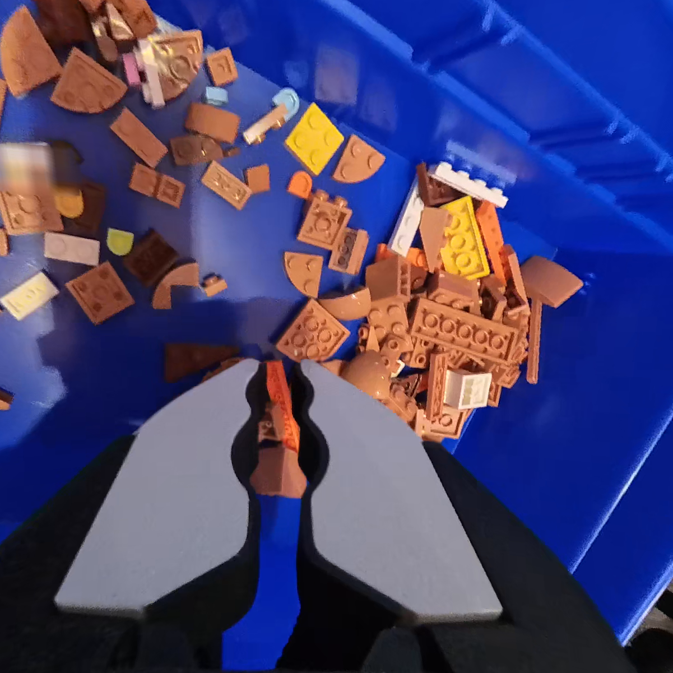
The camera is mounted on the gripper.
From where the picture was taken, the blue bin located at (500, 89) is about 132mm away.
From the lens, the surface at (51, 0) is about 121mm away.
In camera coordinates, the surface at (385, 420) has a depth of 103mm.
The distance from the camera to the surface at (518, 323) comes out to 218mm.
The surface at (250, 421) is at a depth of 98mm.
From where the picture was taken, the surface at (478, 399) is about 216mm away.
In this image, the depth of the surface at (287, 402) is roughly 183mm.
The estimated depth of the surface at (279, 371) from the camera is 178mm.
